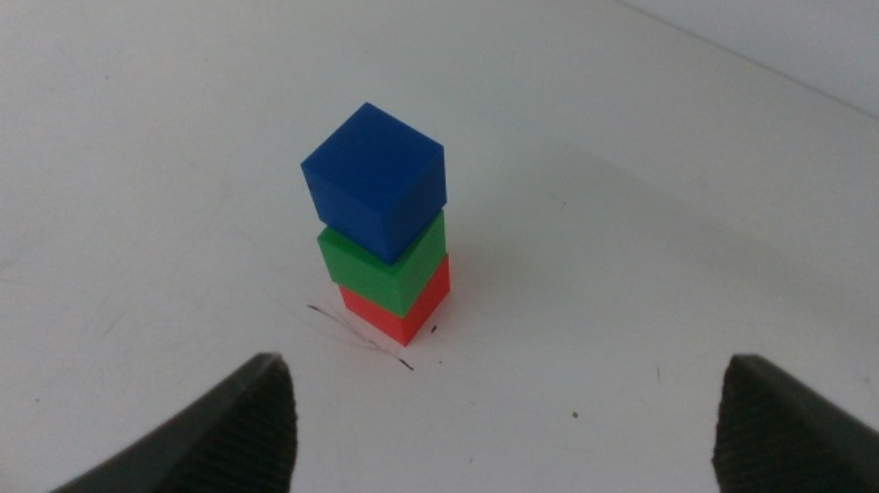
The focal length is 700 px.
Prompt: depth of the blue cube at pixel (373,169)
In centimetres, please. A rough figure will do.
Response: 34

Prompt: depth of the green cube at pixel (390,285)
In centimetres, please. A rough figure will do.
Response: 38

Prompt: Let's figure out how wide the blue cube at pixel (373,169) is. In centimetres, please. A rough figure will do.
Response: 7

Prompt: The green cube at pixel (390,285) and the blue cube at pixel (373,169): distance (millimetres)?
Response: 72

